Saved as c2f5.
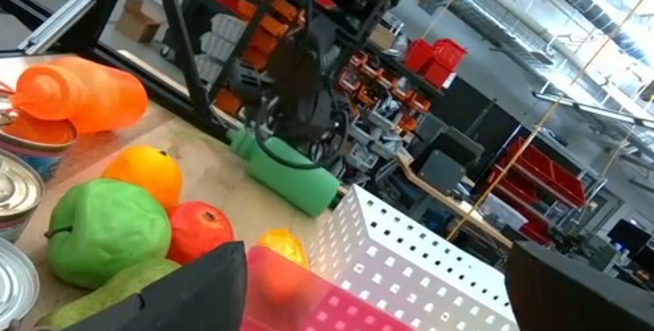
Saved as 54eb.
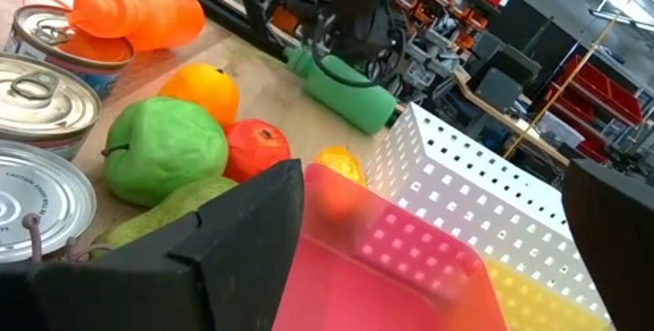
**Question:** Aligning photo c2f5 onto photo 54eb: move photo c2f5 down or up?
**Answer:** up

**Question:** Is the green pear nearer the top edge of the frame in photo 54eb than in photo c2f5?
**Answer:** yes

